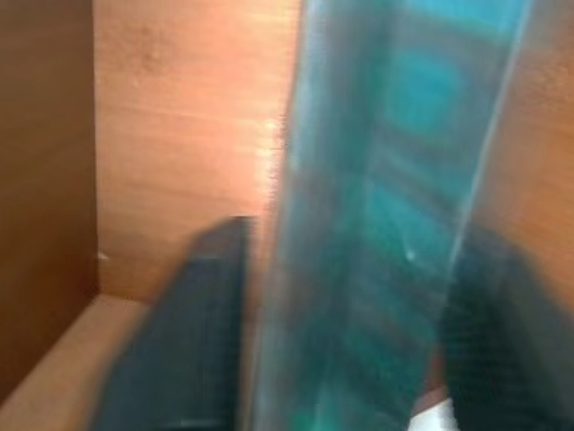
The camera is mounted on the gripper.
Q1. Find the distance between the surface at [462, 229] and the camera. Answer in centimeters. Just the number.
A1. 7.1

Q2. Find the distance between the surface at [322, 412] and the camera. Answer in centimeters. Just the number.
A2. 8.3

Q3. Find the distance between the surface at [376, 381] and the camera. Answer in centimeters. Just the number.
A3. 8.0

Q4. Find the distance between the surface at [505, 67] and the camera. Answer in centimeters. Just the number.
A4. 6.6

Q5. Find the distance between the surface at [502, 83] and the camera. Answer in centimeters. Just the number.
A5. 6.7

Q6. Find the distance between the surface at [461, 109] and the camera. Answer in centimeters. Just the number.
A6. 6.7

